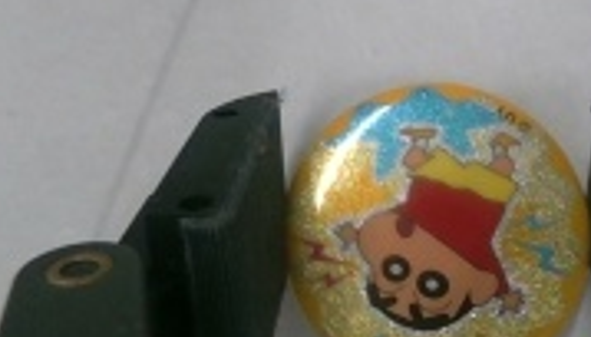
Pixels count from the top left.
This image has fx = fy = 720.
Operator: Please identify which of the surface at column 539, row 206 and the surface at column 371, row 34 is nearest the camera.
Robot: surface at column 539, row 206
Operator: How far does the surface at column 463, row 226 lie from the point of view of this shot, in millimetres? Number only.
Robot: 92
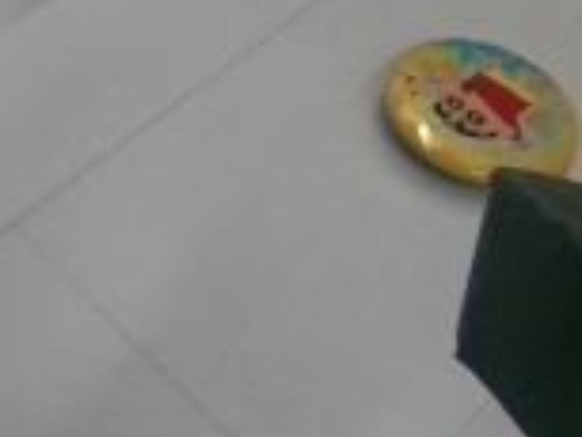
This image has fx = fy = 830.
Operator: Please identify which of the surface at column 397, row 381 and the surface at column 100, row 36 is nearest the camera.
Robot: surface at column 397, row 381
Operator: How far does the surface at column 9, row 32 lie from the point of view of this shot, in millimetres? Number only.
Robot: 199
